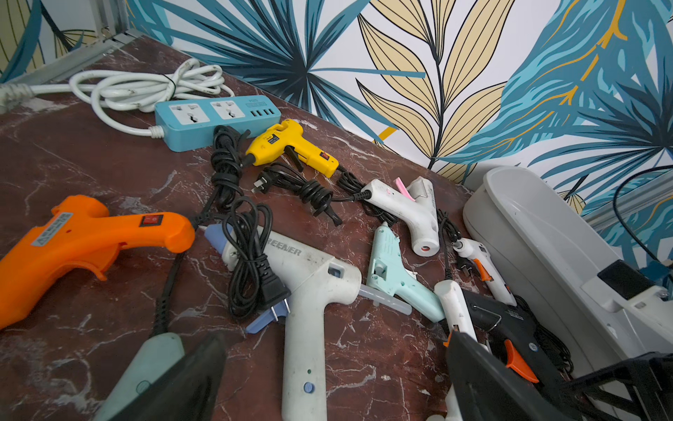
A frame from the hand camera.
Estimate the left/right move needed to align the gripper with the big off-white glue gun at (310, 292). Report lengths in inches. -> left: 1.0
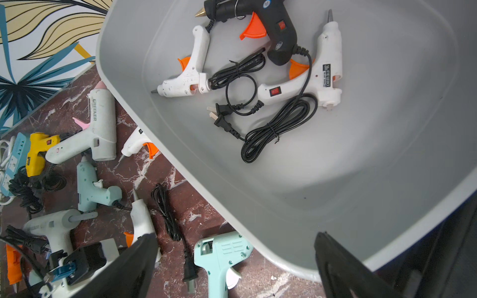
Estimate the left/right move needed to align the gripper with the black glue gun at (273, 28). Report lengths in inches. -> right: 2.0
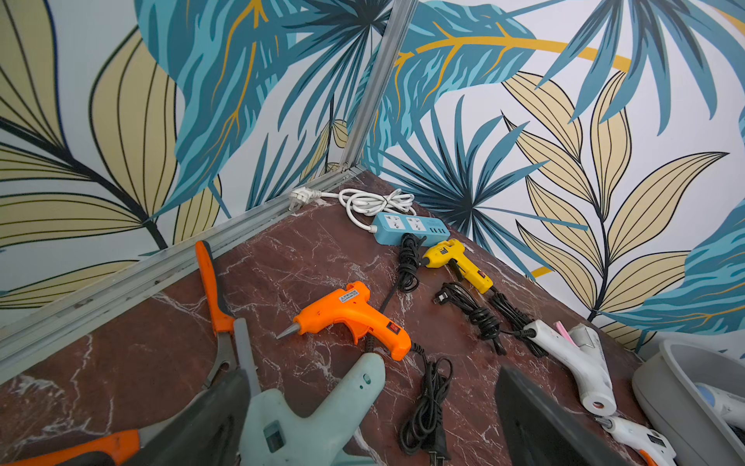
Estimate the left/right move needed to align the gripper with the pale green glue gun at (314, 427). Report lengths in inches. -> left: 1.8
